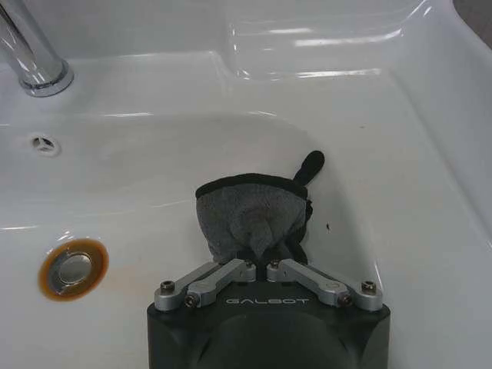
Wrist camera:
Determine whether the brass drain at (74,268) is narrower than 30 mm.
No.
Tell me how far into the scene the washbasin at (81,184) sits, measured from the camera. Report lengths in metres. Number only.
0.323
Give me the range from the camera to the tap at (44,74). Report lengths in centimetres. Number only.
28.4
